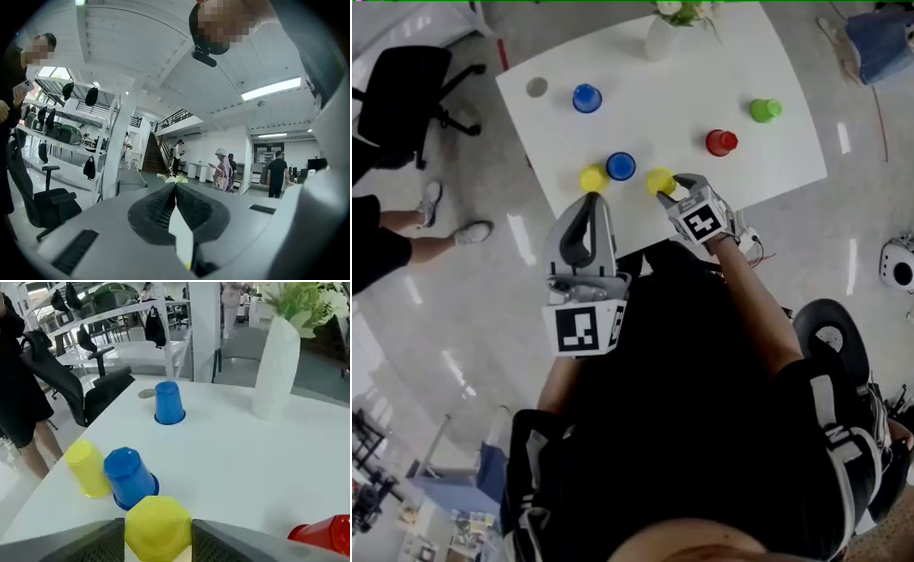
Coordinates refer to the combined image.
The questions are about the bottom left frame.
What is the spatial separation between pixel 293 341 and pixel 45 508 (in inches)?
20.45

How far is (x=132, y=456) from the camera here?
186 millimetres

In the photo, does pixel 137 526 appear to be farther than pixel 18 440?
No

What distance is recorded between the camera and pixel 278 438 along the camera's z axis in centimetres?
29.5

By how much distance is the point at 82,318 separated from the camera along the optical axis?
138.8 centimetres

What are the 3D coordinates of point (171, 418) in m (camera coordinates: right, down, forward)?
(-0.008, -0.008, 0.340)

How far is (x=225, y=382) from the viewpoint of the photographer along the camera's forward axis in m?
1.21

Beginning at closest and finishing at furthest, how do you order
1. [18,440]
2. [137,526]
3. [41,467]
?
[137,526]
[18,440]
[41,467]

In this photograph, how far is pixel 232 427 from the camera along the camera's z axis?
327mm

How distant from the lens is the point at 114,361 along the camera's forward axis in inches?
54.77

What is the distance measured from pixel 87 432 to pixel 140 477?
23.7 centimetres

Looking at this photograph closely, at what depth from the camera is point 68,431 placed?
5.371 feet

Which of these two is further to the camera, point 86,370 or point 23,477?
point 86,370

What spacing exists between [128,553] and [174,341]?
181.9 centimetres

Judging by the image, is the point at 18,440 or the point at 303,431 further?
the point at 18,440

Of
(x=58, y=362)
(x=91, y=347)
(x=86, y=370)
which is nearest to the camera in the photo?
(x=58, y=362)

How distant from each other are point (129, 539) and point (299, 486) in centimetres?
26.6

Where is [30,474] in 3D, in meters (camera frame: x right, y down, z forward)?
(-1.432, 0.478, 1.145)

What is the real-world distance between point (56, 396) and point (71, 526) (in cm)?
307.2

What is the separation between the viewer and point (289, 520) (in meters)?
0.17

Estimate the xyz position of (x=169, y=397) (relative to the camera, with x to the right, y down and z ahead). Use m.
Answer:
(-0.011, -0.050, 0.318)

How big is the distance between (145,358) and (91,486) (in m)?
1.23

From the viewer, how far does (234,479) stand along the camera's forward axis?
234 mm
